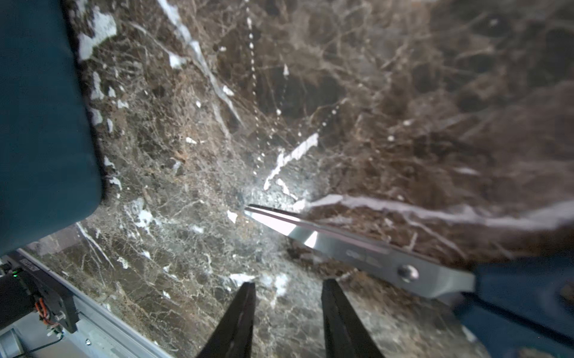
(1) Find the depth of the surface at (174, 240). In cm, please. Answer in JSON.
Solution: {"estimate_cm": 14.8}
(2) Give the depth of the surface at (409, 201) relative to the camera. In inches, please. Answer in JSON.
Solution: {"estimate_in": 3.1}
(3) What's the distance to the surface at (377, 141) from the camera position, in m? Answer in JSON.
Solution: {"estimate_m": 0.078}
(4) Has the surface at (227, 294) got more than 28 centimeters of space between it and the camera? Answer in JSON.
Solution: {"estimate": false}
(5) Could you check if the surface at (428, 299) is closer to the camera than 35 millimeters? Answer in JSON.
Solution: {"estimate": false}
